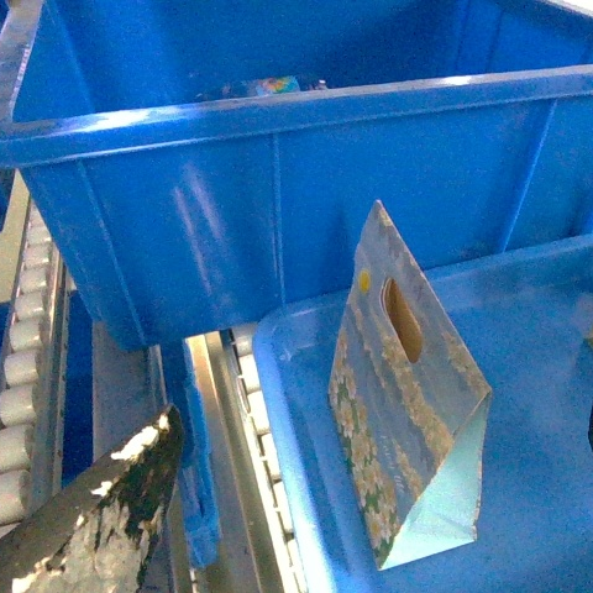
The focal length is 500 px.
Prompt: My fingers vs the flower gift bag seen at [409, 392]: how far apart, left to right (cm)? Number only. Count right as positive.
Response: +1.7

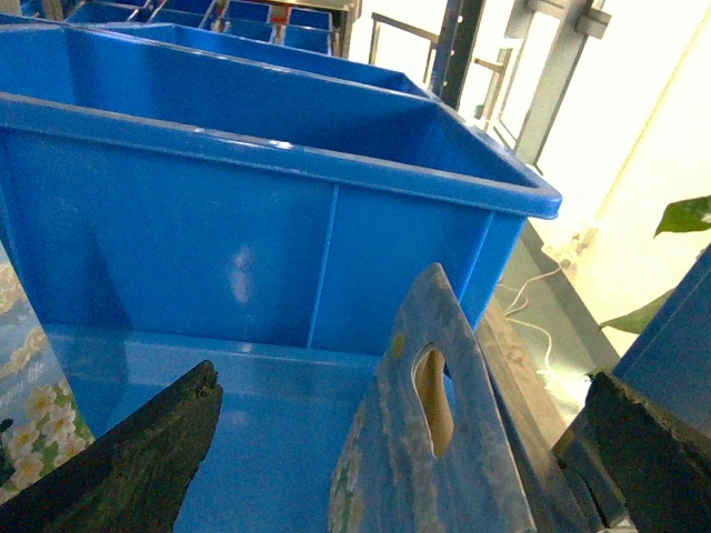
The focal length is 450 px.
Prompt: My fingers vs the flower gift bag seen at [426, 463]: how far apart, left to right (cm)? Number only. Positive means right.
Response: +1.2

